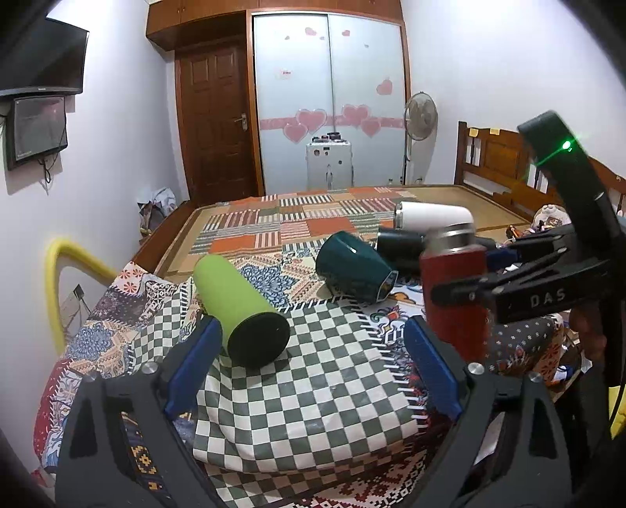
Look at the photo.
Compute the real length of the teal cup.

It's about 9.9 cm long.

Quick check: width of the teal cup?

Looks like 6.7 cm.

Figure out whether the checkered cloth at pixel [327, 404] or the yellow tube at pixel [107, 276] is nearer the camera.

The checkered cloth is closest.

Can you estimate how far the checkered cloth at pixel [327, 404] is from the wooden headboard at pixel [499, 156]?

Roughly 166.9 cm.

